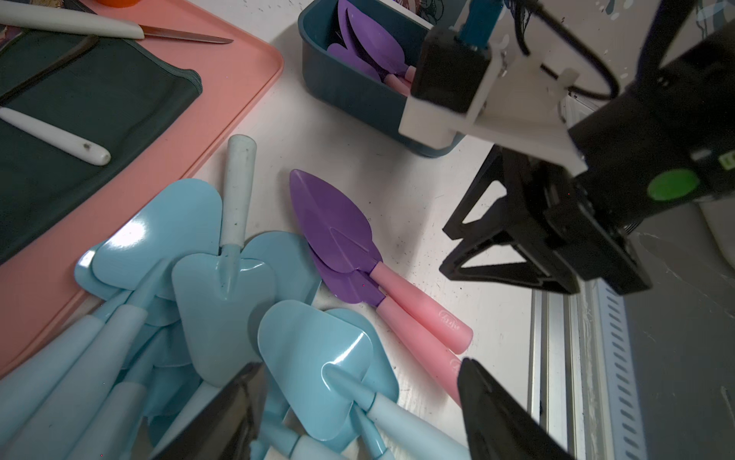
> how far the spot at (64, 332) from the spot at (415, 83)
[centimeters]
23.3 centimeters
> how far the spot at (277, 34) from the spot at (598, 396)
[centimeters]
56.5 centimeters
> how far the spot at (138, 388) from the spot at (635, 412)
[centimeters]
43.5 centimeters
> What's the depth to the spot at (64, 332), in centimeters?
14.8 centimeters
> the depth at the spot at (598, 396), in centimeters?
26.3 centimeters
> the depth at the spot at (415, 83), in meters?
0.127 meters
